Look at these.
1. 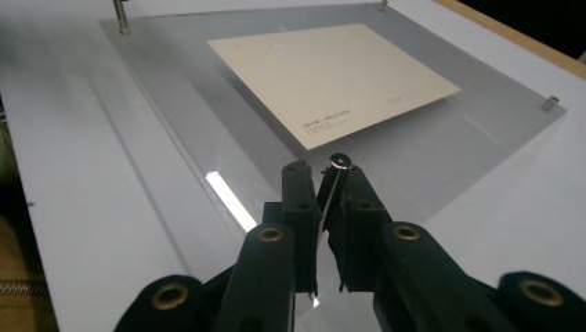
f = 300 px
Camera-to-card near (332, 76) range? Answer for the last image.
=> 254 millimeters
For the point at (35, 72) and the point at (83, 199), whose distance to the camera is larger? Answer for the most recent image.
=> the point at (35, 72)
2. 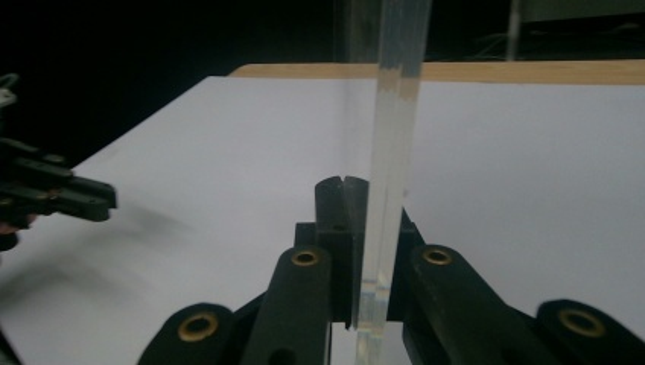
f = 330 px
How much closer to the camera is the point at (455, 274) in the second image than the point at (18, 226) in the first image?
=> 128 millimeters
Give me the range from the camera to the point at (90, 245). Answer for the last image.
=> 365 millimeters
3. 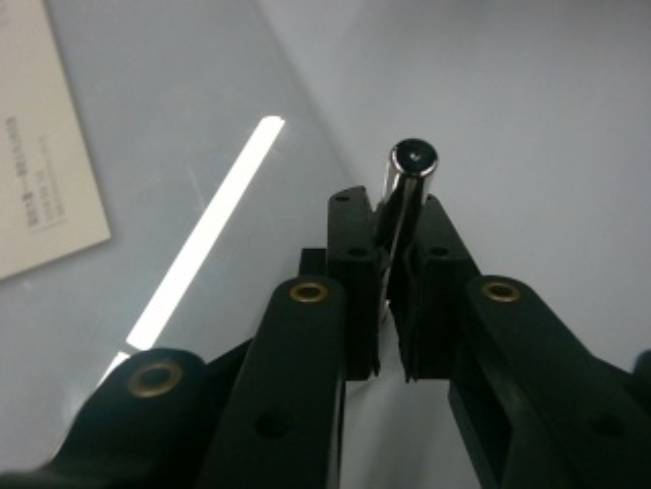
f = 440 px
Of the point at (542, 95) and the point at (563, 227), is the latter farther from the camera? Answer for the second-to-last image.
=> no
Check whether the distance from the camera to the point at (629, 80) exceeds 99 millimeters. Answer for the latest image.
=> yes
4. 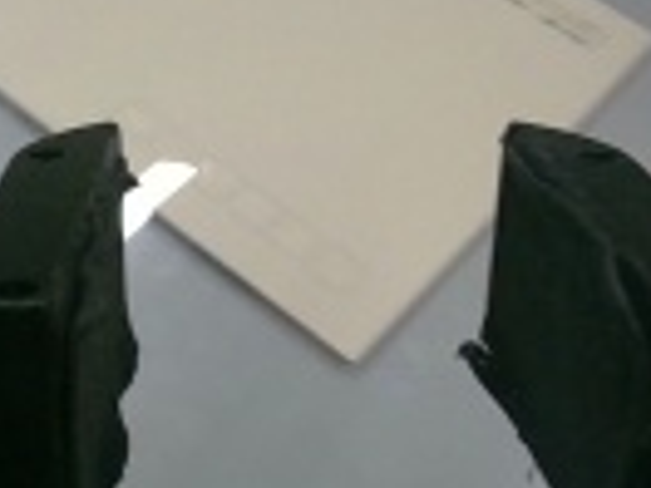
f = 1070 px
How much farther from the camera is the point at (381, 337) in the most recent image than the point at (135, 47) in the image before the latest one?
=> 41 millimeters
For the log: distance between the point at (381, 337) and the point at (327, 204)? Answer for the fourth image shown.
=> 33 millimeters
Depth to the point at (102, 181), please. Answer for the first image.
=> 186 millimeters
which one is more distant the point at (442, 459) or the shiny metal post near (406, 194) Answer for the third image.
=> the point at (442, 459)
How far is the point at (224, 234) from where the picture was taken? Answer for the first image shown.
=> 174 millimeters
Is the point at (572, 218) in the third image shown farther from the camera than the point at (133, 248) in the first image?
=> no
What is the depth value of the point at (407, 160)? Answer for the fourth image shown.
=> 232 millimeters
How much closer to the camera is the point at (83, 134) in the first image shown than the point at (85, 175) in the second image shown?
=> 281 millimeters
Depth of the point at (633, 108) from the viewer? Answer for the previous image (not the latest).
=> 150 millimeters
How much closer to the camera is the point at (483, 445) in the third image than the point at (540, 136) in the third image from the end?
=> 254 millimeters
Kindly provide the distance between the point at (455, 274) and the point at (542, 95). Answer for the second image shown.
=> 395 millimeters
